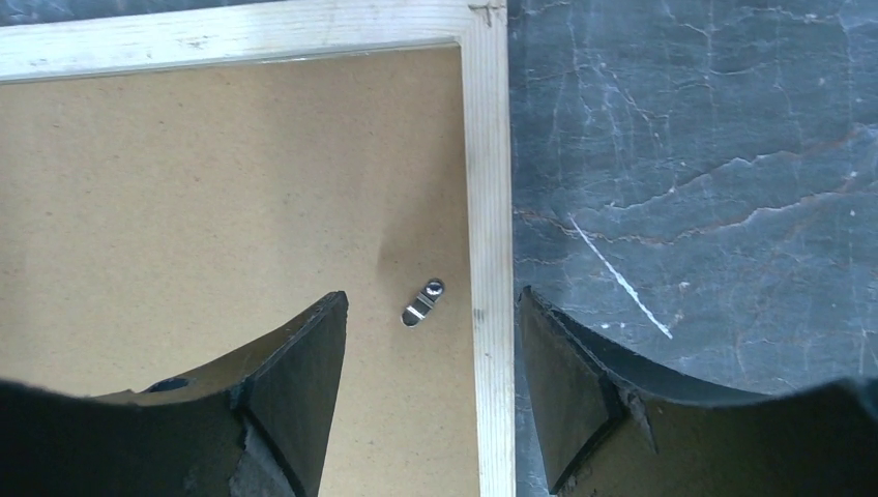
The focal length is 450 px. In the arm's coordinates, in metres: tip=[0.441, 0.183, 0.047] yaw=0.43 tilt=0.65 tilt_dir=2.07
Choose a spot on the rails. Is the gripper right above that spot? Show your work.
Rails: at (422, 302)
Where the gripper would land: (436, 276)
Error right in the image ≈ -0.006 m
Error up in the image ≈ -0.010 m
Image right, in the arm's axes = (cos(yaw), sin(yaw)) = (cos(0.43), sin(0.43)) = (0.909, 0.417)
Image up, in the arm's axes = (-sin(yaw), cos(yaw)) = (-0.417, 0.909)
Move = error right × image right + error up × image up = -0.006 × (0.909, 0.417) + (-0.010) × (-0.417, 0.909) = (-0.001, -0.012) m
Goal = tip + move = (0.441, 0.183) + (-0.001, -0.012) = (0.440, 0.171) m
Distance to move = √((-0.001)² + (-0.012)²) = 0.012 m
Lined up (within 0.02 m)? 0.012 < 0.02, so yes
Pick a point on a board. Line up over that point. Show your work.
Board: at (206, 207)
Where the gripper would land: (436, 276)
Error right in the image ≈ -0.090 m
Error up in the image ≈ 0.027 m
Image right, in the arm's axes = (cos(yaw), sin(yaw)) = (cos(0.43), sin(0.43)) = (0.909, 0.417)
Image up, in the arm's axes = (-sin(yaw), cos(yaw)) = (-0.417, 0.909)
Move = error right × image right + error up × image up = -0.090 × (0.909, 0.417) + 0.027 × (-0.417, 0.909) = (-0.093, -0.013) m
Goal = tip + move = (0.441, 0.183) + (-0.093, -0.013) = (0.348, 0.170) m
Distance to move = √((-0.093)² + (-0.013)²) = 0.094 m
Lined up already (within 0.02 m)? 0.094 ≥ 0.02, so no
